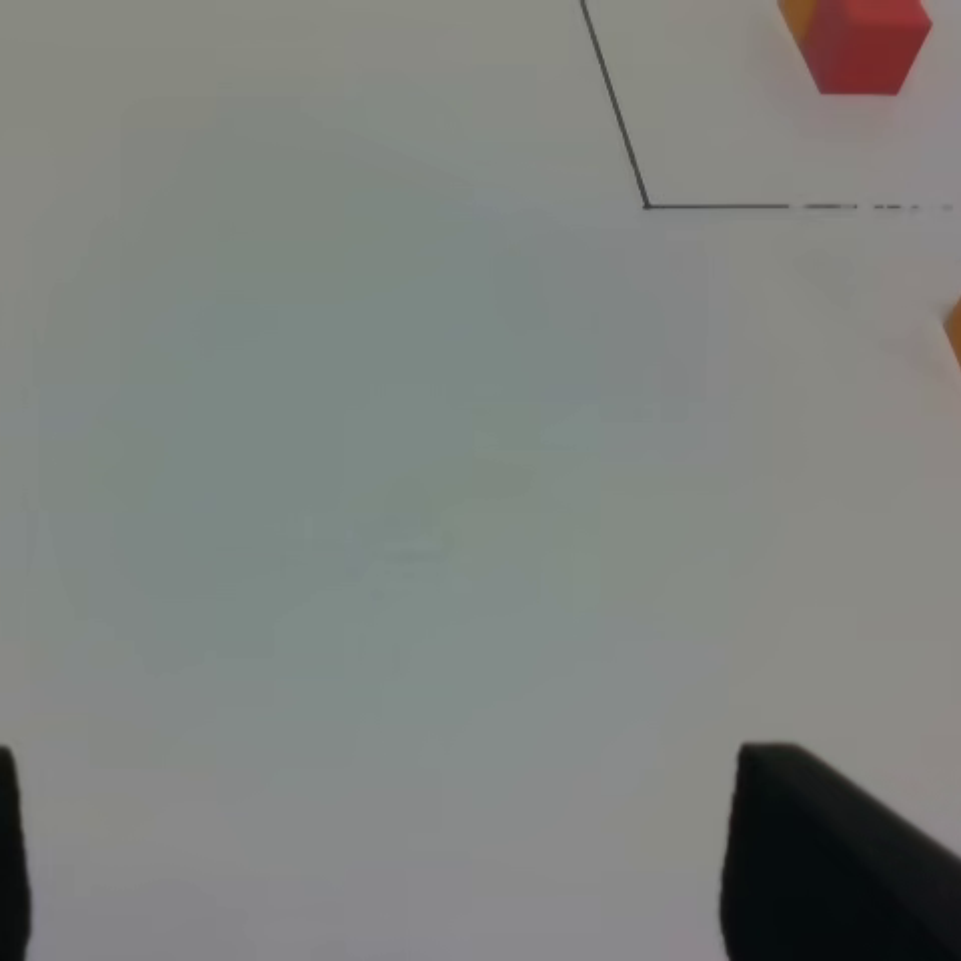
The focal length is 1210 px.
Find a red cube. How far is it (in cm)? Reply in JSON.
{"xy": [861, 45], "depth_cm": 59.5}
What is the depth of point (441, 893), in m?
0.342
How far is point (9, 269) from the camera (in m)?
0.485
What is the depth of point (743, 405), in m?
0.471
